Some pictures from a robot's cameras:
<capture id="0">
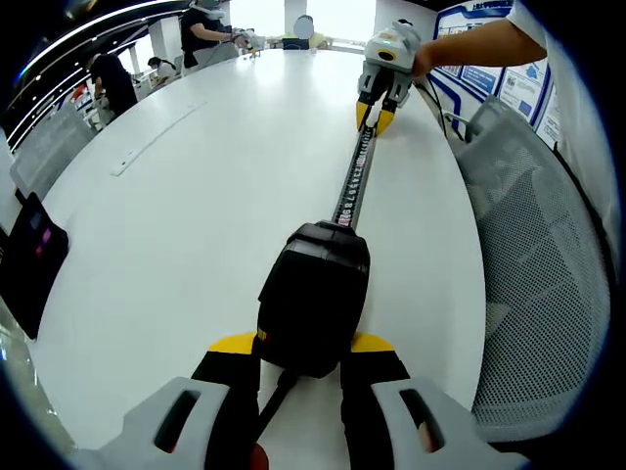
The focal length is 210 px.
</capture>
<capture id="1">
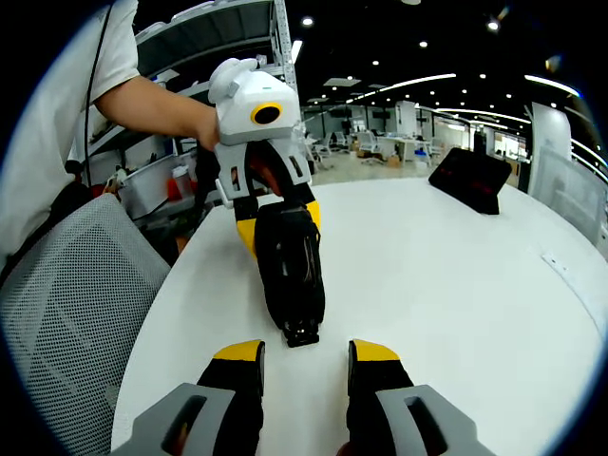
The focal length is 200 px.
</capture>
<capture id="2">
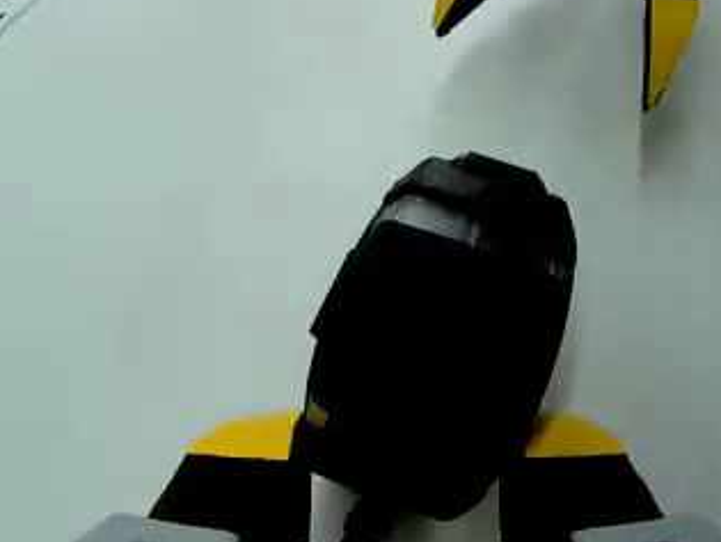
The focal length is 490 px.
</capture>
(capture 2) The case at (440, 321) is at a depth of 8.1 centimeters.
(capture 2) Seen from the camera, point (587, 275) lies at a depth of 17.7 centimeters.
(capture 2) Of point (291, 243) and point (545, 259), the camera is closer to point (545, 259).
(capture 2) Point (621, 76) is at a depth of 22.5 centimeters.
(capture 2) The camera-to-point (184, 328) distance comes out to 17.9 centimeters.
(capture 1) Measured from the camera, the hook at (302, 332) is 13.9 centimeters away.
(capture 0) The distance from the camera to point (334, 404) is 11.5 centimeters.
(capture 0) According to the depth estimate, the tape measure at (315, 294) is 7.7 centimeters from the camera.
